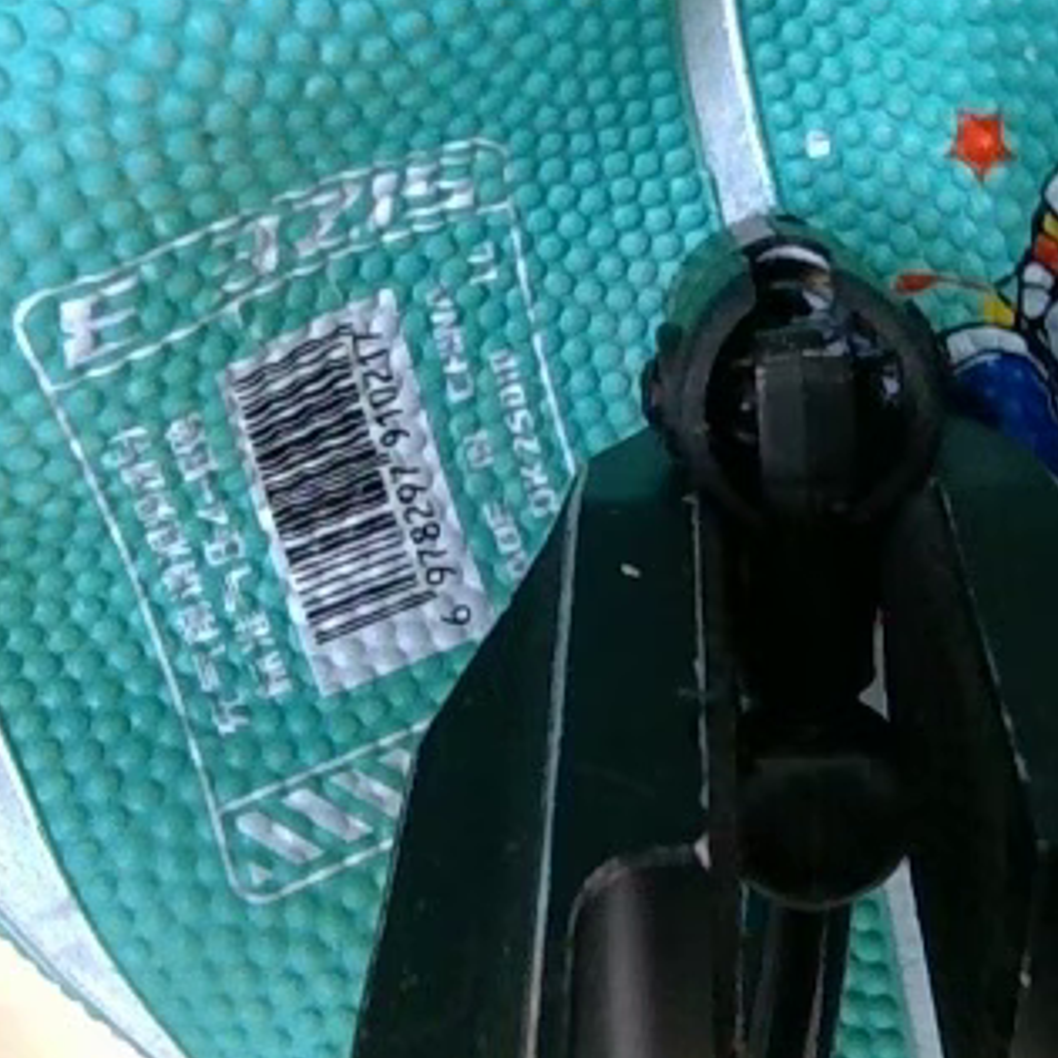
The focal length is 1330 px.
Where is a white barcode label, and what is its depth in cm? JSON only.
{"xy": [354, 498], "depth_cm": 9.2}
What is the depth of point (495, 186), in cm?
9.2
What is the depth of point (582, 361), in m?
0.097
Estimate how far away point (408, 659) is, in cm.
9.5
